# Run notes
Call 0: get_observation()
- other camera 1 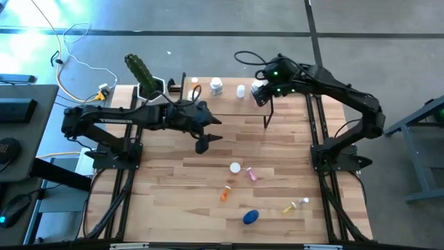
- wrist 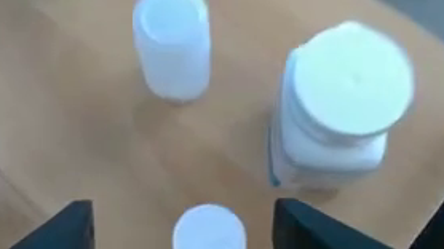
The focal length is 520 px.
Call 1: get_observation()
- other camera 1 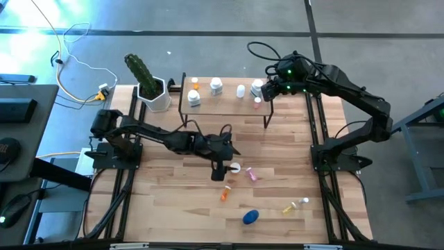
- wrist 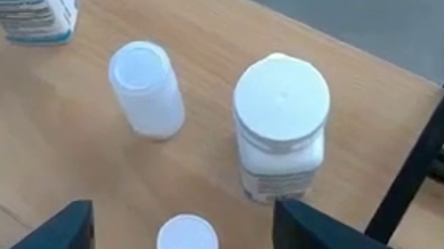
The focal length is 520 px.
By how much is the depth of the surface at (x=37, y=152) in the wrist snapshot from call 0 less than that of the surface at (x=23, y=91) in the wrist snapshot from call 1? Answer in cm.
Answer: 6.6 cm
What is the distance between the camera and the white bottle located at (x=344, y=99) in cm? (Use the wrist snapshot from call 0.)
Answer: Roughly 17.8 cm
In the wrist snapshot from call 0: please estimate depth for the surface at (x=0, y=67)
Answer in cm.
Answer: Roughly 26.2 cm
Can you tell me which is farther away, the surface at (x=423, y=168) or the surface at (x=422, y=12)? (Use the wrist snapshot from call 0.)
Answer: The surface at (x=422, y=12)
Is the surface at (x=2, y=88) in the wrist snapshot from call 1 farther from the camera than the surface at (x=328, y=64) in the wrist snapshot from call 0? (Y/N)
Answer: Y
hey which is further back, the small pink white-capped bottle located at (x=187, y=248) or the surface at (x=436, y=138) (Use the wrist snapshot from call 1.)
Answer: The surface at (x=436, y=138)
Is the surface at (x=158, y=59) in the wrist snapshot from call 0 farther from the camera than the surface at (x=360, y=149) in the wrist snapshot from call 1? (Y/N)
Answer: N
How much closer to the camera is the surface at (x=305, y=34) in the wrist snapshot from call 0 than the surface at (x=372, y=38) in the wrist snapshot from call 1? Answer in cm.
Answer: 118.4 cm
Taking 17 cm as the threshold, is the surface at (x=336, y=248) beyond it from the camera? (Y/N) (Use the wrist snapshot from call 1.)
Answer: N
